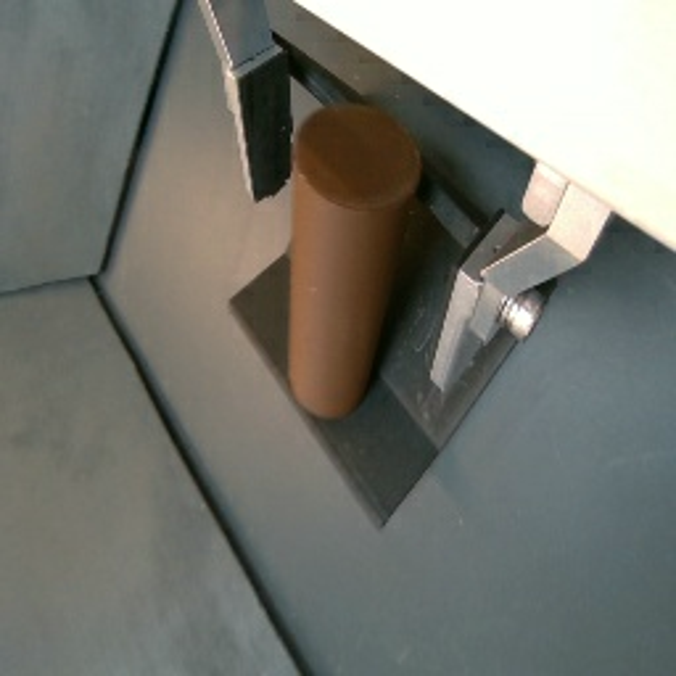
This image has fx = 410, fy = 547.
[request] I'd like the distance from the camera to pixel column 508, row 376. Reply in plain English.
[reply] Pixel column 508, row 376 is at a depth of 18.6 cm.
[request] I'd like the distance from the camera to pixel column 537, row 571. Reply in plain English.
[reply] Pixel column 537, row 571 is at a depth of 18.6 cm.
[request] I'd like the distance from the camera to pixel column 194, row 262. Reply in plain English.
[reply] Pixel column 194, row 262 is at a depth of 29.5 cm.
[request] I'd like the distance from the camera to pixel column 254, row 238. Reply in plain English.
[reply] Pixel column 254, row 238 is at a depth of 26.2 cm.
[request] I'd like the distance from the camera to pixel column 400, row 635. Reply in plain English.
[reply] Pixel column 400, row 635 is at a depth of 22.7 cm.
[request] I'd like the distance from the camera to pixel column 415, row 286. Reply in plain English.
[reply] Pixel column 415, row 286 is at a depth of 20.0 cm.
